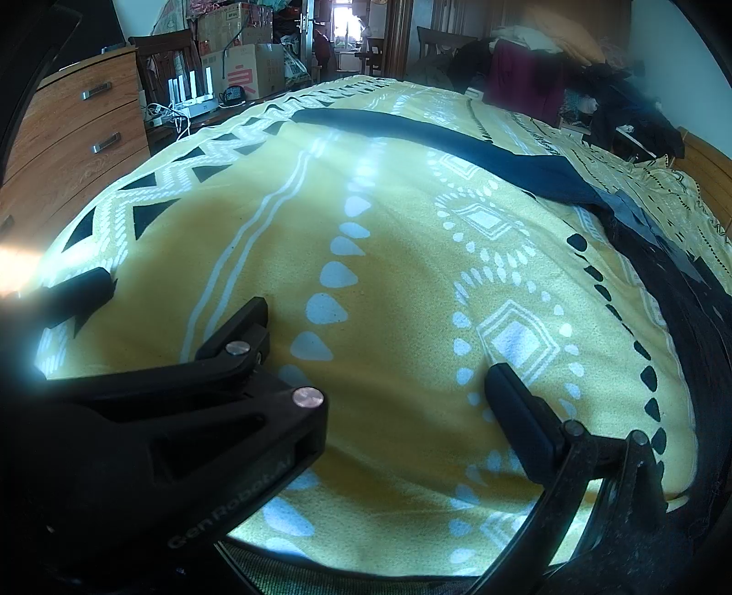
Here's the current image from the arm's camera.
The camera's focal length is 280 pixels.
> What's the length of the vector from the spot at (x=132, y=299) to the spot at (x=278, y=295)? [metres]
My estimate is 0.094 m.
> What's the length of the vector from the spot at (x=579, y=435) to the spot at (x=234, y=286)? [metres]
My estimate is 0.168 m.
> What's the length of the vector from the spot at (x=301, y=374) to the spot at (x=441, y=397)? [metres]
My estimate is 0.062 m.
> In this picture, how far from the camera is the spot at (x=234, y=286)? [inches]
The spot at (x=234, y=286) sits about 5.6 in away.
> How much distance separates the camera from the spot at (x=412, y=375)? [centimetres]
11.9 cm or so.
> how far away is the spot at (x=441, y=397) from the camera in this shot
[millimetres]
114 mm, roughly.
